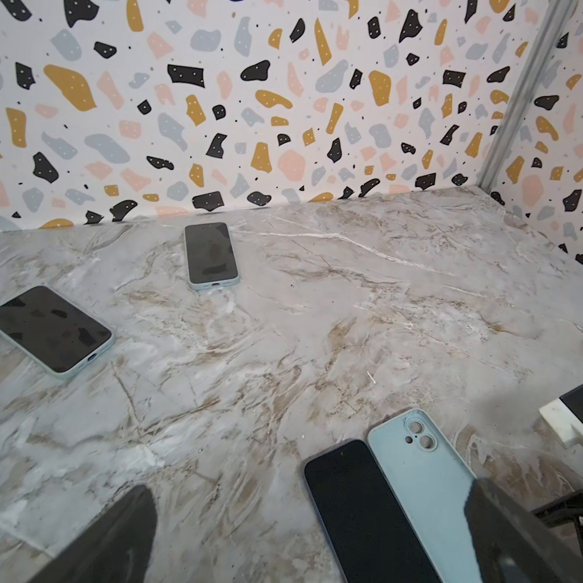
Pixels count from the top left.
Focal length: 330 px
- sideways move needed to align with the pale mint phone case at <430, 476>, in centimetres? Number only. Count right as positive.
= 12.3
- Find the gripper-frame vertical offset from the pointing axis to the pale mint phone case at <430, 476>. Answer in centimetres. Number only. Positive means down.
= 19.6
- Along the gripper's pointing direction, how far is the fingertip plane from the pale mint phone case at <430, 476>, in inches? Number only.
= 6.6
